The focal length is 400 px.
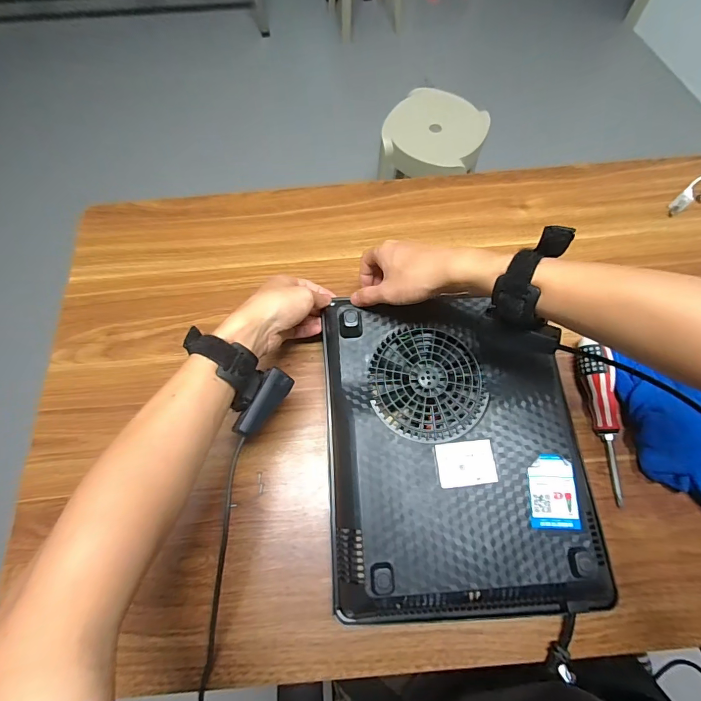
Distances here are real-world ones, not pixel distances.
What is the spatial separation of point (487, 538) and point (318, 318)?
29.2 cm

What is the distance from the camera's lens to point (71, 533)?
241 millimetres

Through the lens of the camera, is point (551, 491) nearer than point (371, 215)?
Yes

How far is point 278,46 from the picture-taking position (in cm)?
196.8

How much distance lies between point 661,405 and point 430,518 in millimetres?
281

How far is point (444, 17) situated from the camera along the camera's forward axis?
1.953 m

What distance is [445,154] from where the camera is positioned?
98.7 centimetres

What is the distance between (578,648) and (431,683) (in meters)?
0.181

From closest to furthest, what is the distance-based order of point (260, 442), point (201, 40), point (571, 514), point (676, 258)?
1. point (571, 514)
2. point (260, 442)
3. point (676, 258)
4. point (201, 40)

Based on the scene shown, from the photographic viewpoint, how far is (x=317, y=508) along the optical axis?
43.9 cm

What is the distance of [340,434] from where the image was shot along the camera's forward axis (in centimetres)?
41.6

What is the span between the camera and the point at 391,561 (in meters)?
0.366

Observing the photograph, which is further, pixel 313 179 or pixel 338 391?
pixel 313 179

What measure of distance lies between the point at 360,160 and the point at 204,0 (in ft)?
3.367

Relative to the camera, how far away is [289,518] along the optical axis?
1.437 feet

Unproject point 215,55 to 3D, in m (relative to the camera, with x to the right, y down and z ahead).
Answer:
(-0.685, -1.491, 1.963)

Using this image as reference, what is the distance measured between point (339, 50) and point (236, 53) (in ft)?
1.726

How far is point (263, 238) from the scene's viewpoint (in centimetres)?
56.9

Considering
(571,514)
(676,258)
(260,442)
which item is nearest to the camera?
(571,514)

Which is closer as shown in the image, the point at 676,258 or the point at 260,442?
the point at 260,442

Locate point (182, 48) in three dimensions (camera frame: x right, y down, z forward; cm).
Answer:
(-83.9, -150.8, 193.8)

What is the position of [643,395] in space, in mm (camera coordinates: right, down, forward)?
(327, 50, 439)

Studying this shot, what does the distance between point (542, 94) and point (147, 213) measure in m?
1.957
